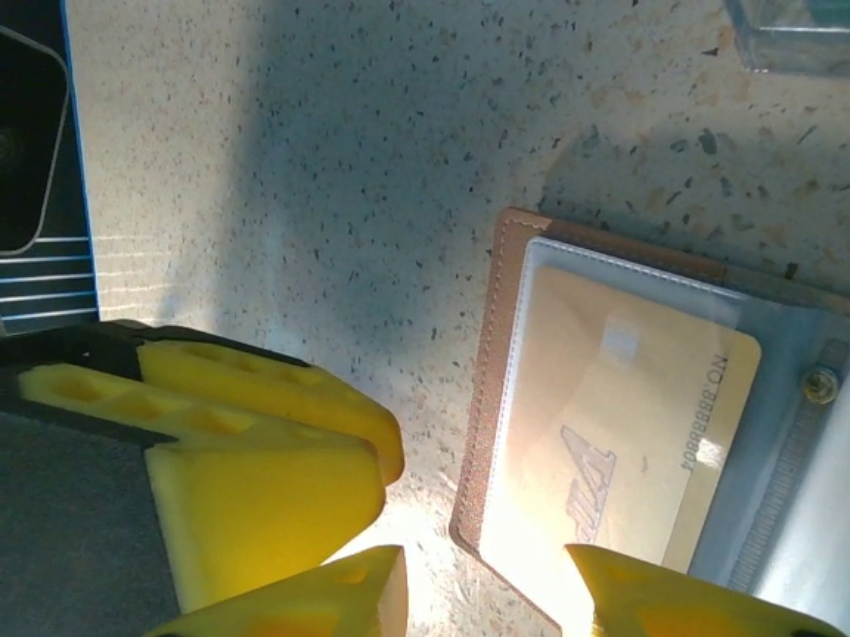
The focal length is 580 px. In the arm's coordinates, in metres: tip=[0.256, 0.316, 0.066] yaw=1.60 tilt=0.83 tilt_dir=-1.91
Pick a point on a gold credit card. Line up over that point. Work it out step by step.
Gold credit card: pixel (622, 428)
Going straight down, the gripper lands at: (634, 491)
Offset right in the image: about -0.003 m
Offset up in the image: about 0.014 m
Image right, in the arm's axes = (cos(yaw), sin(yaw)) = (cos(1.60), sin(1.60)) = (-0.029, 1.000)
Image up, in the arm's axes = (-sin(yaw), cos(yaw)) = (-1.000, -0.029)
Move = offset right * image right + offset up * image up = -0.003 * (-0.029, 1.000) + 0.014 * (-1.000, -0.029) = (-0.014, -0.003) m
New position = tip + move = (0.256, 0.316) + (-0.014, -0.003) = (0.242, 0.313) m
Length of the move = sqrt((-0.014)^2 + (-0.003)^2) = 0.014 m
Lined up already (within 0.02 m)? 0.014 < 0.02, so yes
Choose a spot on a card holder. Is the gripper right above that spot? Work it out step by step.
Card holder: pixel (493, 397)
Going straight down, the gripper lands at: (634, 491)
Offset right in the image: about -0.044 m
Offset up in the image: about 0.013 m
Image right, in the arm's axes = (cos(yaw), sin(yaw)) = (cos(1.60), sin(1.60)) = (-0.029, 1.000)
Image up, in the arm's axes = (-sin(yaw), cos(yaw)) = (-1.000, -0.029)
Move = offset right * image right + offset up * image up = -0.044 * (-0.029, 1.000) + 0.013 * (-1.000, -0.029) = (-0.012, -0.044) m
New position = tip + move = (0.256, 0.316) + (-0.012, -0.044) = (0.244, 0.272) m
Length of the move = sqrt((-0.012)^2 + (-0.044)^2) = 0.046 m
Lined up (within 0.02 m)? 0.046 >= 0.02, so no
